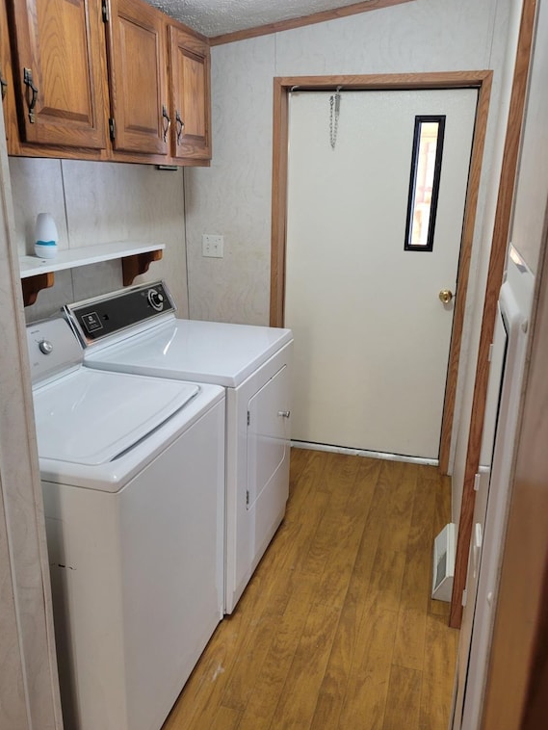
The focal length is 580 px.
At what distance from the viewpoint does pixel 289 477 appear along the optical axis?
3.02 metres

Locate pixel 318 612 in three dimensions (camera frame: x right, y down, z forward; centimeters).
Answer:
(16, 92, 215)

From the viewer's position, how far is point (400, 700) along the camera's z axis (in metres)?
1.80

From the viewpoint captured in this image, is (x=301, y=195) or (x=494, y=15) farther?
(x=301, y=195)

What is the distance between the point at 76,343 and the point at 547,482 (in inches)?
73.2

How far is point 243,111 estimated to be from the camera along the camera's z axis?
294 cm

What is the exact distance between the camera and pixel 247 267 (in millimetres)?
3143

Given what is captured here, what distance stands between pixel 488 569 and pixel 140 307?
76.2 inches

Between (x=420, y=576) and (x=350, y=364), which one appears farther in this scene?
(x=350, y=364)

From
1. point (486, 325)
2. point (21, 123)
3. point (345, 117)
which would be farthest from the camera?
point (345, 117)

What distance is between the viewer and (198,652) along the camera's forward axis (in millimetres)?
1903

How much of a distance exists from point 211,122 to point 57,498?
2.15 metres

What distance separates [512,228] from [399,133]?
1.96 m

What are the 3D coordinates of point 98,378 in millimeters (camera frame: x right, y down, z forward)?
(-584, 46, 1936)

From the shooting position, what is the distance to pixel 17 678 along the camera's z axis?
3.96 feet

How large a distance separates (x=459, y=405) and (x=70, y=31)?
2.39 metres

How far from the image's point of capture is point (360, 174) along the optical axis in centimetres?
296

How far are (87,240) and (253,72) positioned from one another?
51.0 inches

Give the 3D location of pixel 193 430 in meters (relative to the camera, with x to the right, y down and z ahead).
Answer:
(-0.23, 0.19, 1.67)

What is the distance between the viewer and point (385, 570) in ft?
7.85

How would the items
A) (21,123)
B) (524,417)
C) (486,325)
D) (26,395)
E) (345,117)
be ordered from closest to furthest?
1. (524,417)
2. (26,395)
3. (21,123)
4. (486,325)
5. (345,117)

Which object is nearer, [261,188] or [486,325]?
[486,325]

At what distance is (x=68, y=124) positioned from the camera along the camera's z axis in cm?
169
